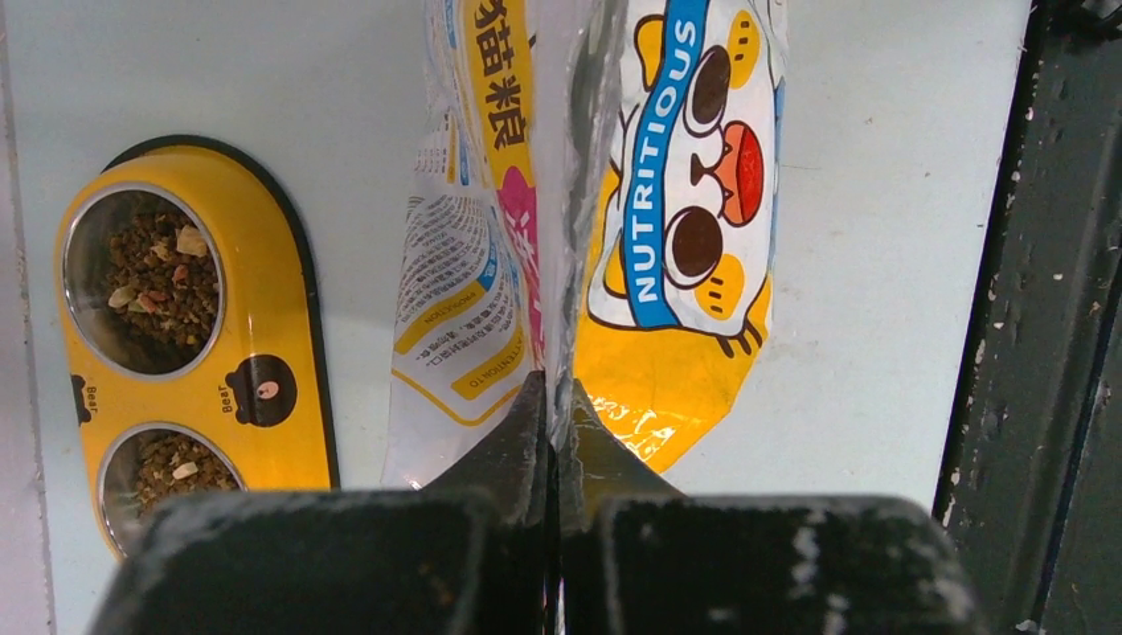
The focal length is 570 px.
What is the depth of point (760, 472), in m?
0.37
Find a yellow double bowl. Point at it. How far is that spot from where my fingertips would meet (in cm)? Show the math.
Where the fingertips would meet: at (555, 386), depth ≈ 14.9 cm
Yellow double bowl: at (240, 397), depth ≈ 39.2 cm
Ahead = object depth - fingertip depth = 39.2 - 14.9 = 24.3 cm
Right of the fingertips ≈ -22.3 cm
Down from the fingertips ≈ 3.7 cm
Distance = √(ahead² + right² + down²) = √(24.3² + (-22.3)² + 3.7²) = 33.2 cm
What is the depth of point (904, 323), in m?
0.34
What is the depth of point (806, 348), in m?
0.35
